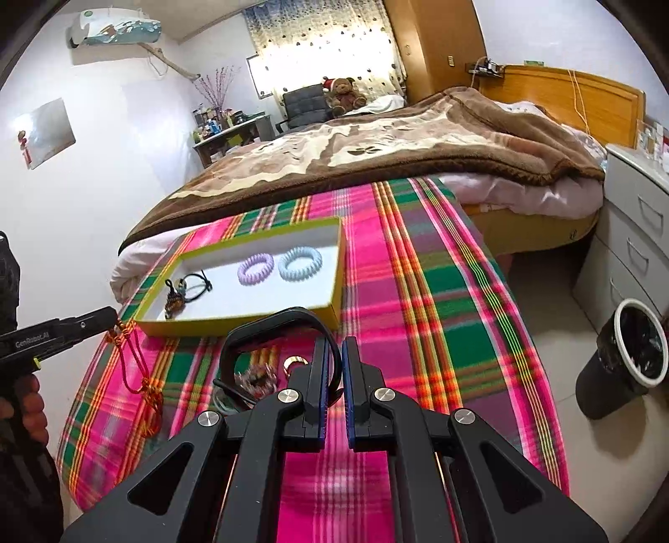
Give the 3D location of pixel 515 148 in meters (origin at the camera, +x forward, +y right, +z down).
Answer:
(0.563, 0.560, -0.405)

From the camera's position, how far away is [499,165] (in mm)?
467

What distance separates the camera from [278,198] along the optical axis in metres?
0.597

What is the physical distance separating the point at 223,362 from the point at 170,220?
0.756 m

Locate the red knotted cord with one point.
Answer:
(139, 368)

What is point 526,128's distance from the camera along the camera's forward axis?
564mm

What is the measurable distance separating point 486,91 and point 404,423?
2085mm

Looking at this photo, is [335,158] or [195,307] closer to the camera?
[195,307]

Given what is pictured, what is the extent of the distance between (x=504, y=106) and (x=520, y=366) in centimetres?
151.7

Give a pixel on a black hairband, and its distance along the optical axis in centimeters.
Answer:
[272,323], 12.3 centimeters

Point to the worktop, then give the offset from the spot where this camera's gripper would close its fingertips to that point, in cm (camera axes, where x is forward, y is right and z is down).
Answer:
[439, 317], offset (7.7, 9.1, -0.5)

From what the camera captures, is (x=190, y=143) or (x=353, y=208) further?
(x=190, y=143)

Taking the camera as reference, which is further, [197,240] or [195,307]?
[197,240]

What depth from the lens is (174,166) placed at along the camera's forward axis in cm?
179.7

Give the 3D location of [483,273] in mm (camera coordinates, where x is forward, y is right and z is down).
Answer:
(226, 151, -7)

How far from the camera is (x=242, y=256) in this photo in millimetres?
359

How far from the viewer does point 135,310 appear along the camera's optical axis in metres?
0.342

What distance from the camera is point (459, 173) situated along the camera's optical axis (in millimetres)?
500

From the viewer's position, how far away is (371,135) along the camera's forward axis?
1.075m

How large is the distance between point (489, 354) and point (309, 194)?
1.714 feet
